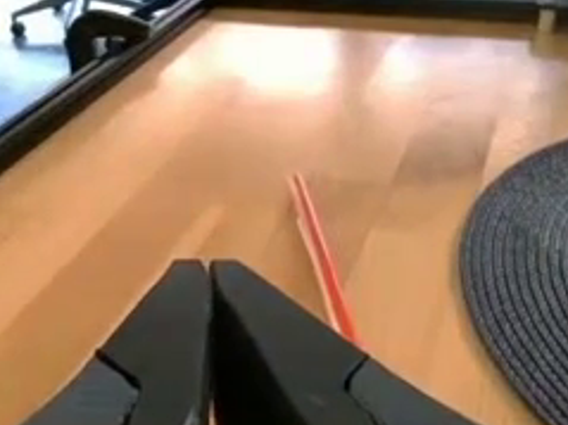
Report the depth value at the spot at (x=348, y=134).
0.547 m or so.
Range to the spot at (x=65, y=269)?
The camera is 0.408 m from the spot at (x=65, y=269).
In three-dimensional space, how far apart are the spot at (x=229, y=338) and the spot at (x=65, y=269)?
Around 0.339 m.
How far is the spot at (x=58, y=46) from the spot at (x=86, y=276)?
3.114 m
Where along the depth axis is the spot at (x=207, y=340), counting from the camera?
Depth: 0.085 m.
